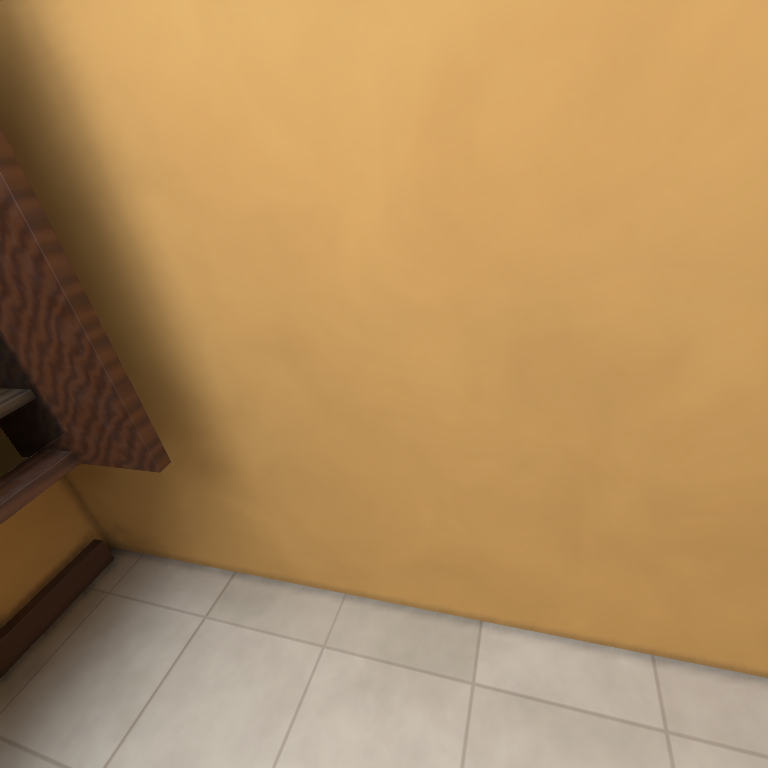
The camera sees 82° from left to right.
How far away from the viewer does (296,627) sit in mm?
1571

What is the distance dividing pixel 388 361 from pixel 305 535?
804 millimetres

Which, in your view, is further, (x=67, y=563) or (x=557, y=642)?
(x=67, y=563)

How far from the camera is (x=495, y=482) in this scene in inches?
45.48

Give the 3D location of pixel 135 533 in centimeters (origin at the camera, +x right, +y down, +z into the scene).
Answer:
(-107.9, 64.9, 192.1)

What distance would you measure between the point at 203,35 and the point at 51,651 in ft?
6.709

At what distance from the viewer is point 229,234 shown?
1.015m

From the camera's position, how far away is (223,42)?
812 mm

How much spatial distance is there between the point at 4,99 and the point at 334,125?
0.815 metres

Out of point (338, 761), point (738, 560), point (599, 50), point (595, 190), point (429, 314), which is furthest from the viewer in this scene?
point (338, 761)

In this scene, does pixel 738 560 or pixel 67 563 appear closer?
pixel 738 560

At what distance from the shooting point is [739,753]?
1.095 m

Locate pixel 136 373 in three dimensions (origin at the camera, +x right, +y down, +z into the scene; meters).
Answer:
(-0.766, -0.032, 1.368)

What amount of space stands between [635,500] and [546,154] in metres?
0.800

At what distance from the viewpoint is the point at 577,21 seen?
2.141ft

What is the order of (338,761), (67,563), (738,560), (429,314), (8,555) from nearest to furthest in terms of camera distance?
1. (429,314)
2. (738,560)
3. (338,761)
4. (8,555)
5. (67,563)

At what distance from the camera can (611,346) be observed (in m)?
0.882

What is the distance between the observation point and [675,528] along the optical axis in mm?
1059

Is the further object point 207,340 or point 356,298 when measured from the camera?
point 207,340

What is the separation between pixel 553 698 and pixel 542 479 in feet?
2.232

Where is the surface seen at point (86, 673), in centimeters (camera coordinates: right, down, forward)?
(-104.1, 101.3, 154.8)

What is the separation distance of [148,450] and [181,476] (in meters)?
0.623

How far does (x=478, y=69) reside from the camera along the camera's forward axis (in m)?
0.718
